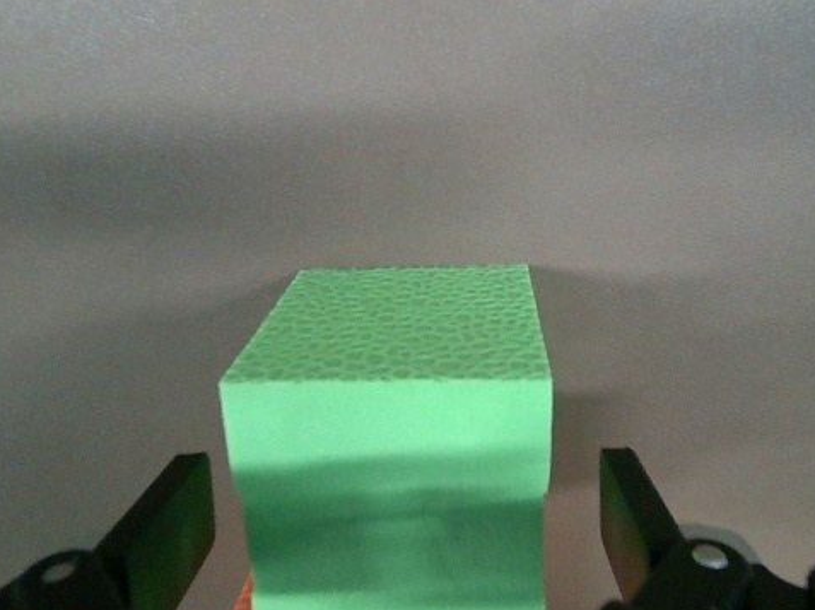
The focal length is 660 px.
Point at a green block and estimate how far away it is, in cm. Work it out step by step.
Position in the image: (388, 397)
Edges: (228, 445), (549, 445)
Size in the image = 549 - 228 = 321 px
Real size ≈ 5.7 cm
Depth = focal length * real size / size in the image = 660 * 5.7 / 321 = 11.7 cm
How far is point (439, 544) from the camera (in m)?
0.120
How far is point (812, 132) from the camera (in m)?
0.158
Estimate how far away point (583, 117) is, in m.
0.160
